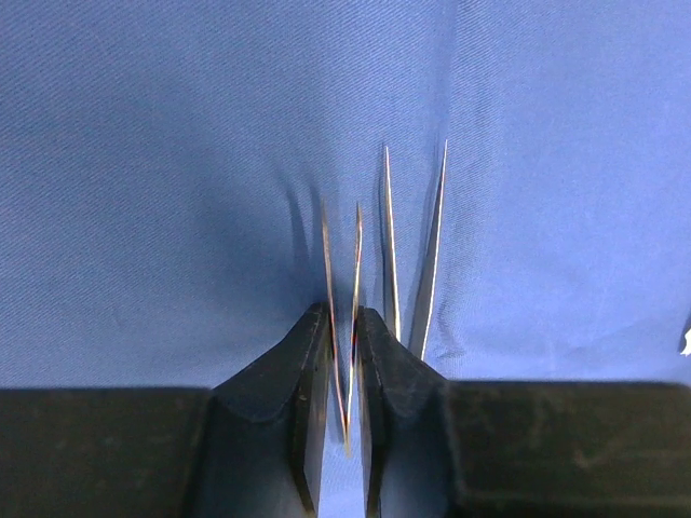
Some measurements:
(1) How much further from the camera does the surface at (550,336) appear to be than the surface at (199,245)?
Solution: by 3.0 inches
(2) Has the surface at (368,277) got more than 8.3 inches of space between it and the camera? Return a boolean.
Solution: false
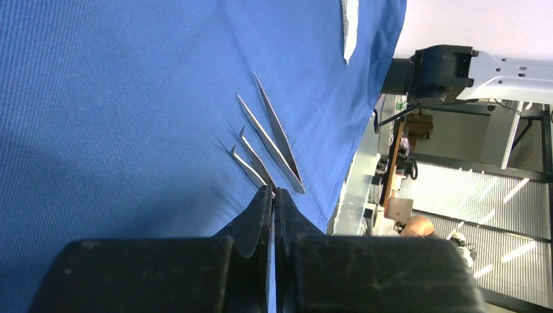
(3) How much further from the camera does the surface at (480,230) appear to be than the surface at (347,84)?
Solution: by 116.8 inches
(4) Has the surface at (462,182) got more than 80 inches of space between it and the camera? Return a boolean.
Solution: true
